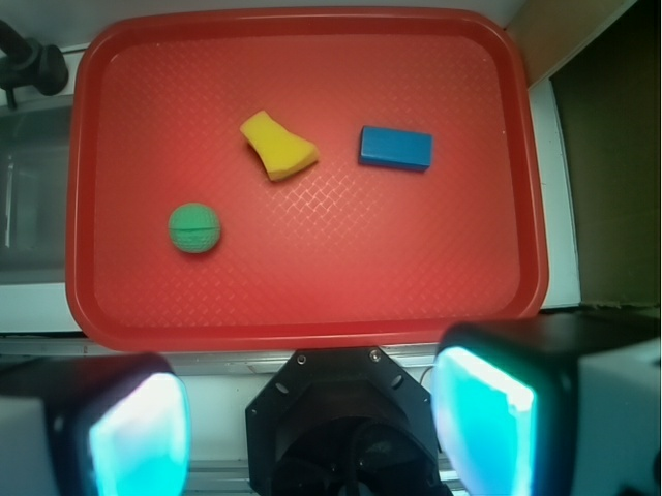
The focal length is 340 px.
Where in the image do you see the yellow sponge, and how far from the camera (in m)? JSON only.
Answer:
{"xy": [277, 145], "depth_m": 0.261}

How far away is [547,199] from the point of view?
0.299 meters

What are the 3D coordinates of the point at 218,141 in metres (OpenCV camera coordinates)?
(-0.081, -0.095, 0.287)

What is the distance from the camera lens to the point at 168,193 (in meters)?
0.282

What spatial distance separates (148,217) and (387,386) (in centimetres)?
23.5

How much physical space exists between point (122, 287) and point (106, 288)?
1.4cm

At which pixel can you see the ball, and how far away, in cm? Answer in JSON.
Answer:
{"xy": [194, 228], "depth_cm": 24.8}

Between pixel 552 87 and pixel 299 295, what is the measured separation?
31.1cm

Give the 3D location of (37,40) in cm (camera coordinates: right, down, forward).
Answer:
(-26.1, -20.0, 28.6)

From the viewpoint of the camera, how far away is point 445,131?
0.293m

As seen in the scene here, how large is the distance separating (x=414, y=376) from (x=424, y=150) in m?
0.187

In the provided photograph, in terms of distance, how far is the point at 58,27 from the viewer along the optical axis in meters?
0.277

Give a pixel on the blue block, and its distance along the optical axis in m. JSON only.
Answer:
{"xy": [395, 148], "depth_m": 0.280}

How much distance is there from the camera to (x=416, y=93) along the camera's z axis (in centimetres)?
29.6

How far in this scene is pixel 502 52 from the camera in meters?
0.294

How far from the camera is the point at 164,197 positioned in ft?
0.925

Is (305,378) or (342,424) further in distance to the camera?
(305,378)

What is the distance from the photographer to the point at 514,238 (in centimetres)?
28.7
